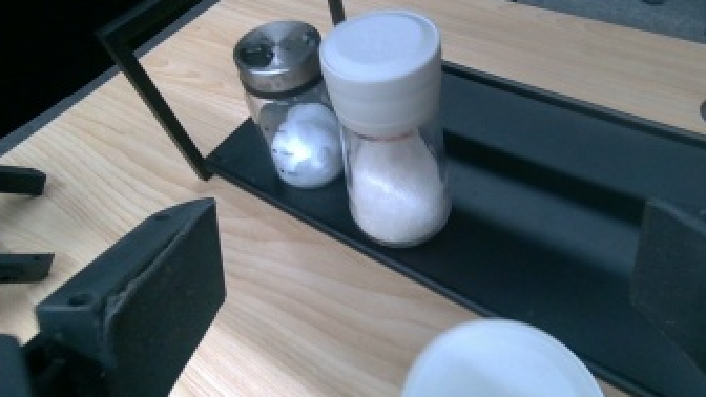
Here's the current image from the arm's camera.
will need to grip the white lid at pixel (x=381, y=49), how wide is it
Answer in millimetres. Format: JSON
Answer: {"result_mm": 51}
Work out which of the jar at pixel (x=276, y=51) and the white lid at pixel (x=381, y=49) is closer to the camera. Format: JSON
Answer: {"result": "white lid"}
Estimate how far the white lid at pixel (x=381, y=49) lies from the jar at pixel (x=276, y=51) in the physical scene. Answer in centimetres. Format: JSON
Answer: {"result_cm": 9.1}
